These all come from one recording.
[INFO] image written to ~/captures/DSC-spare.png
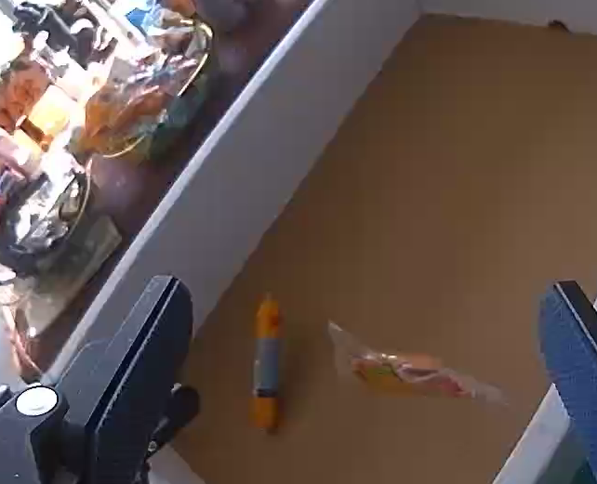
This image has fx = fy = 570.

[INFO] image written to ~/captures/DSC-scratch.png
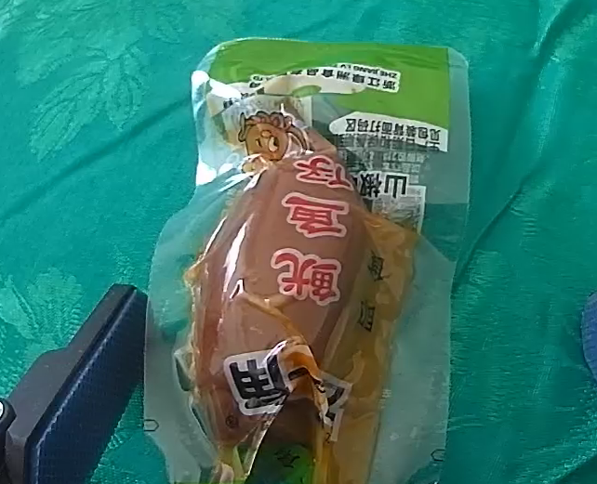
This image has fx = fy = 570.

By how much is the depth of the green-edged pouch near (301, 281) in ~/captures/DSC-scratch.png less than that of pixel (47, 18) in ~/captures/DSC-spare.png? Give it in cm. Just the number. 98.2
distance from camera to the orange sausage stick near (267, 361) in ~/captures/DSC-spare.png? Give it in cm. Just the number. 40.8
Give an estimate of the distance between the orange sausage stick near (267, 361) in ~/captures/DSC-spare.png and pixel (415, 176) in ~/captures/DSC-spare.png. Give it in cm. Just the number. 17.5
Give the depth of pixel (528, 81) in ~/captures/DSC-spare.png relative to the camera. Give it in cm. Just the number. 40.5
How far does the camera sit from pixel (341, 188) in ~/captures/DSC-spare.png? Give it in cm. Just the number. 46.3
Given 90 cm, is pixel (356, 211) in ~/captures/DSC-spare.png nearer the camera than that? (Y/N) Y
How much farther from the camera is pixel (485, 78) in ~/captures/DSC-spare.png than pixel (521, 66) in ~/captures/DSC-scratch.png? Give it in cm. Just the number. 28.3
